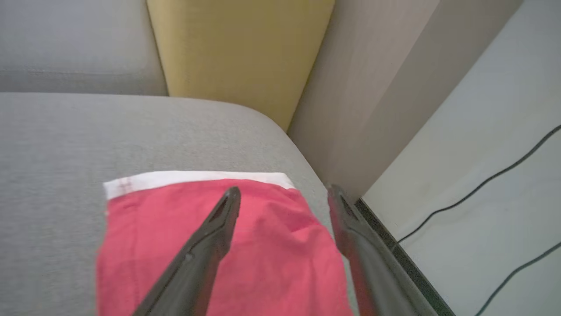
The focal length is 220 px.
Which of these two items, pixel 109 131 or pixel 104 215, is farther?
pixel 109 131

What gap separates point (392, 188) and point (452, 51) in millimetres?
416

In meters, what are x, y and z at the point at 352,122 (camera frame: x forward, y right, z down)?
(0.470, 0.156, -0.117)

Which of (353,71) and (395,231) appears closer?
(353,71)

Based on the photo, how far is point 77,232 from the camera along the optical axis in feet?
0.51

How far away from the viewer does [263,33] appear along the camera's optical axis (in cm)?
38.4

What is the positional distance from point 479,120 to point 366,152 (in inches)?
10.38

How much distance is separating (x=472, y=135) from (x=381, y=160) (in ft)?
0.70

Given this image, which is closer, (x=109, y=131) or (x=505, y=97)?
(x=109, y=131)

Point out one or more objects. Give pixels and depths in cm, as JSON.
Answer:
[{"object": "wall", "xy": [372, 87], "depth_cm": 41.3}]

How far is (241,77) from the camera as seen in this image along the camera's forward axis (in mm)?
425

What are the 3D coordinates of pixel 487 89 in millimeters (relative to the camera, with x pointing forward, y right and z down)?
(461, 461, -192)

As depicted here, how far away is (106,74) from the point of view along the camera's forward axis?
38.6 cm

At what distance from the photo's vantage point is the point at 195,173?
0.732 ft

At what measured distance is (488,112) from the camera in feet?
1.54

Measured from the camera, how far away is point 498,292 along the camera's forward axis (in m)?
0.49

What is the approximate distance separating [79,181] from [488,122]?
719 millimetres

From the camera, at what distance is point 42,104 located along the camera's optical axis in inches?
9.41
